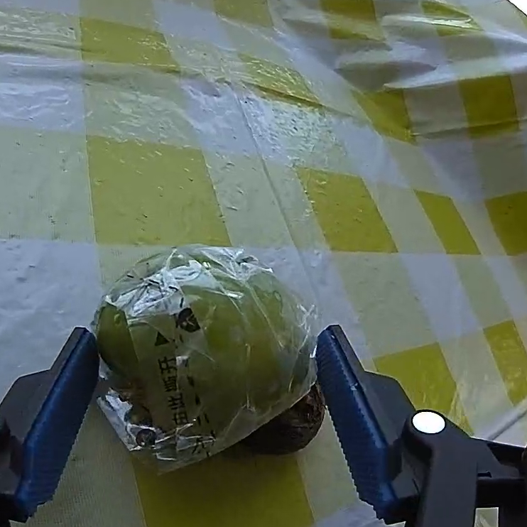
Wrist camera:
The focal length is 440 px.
Give me the depth of the green fruit located at (205, 345). Answer: Approx. 9.9 centimetres.
Ignore everything else; how wide is the green fruit located at (205, 345)? Answer: Approx. 5.7 centimetres.
